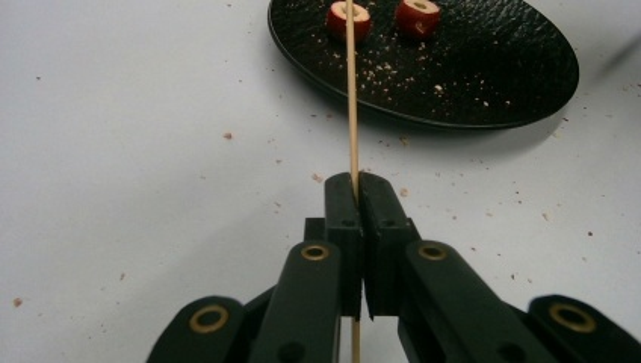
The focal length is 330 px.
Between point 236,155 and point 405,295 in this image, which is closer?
point 405,295

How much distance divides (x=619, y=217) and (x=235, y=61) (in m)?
0.237

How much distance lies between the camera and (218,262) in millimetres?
135

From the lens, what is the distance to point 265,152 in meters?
0.173

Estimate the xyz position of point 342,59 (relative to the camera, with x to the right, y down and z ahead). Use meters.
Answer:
(0.014, -0.077, 0.208)

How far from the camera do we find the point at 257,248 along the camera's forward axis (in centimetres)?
14.0

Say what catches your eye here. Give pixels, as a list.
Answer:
- wooden skewer [349, 97]

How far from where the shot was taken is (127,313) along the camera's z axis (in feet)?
0.397

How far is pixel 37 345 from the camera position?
112 millimetres

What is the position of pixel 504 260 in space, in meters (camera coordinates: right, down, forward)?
(0.082, 0.036, 0.147)

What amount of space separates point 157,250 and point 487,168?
16.9 cm

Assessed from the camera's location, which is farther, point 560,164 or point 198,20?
point 198,20

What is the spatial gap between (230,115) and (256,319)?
0.474ft

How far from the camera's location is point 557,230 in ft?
0.521

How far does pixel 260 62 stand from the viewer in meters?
0.219

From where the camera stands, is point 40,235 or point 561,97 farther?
point 561,97

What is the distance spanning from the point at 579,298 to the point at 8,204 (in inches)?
9.86

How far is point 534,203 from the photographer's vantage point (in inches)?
6.61
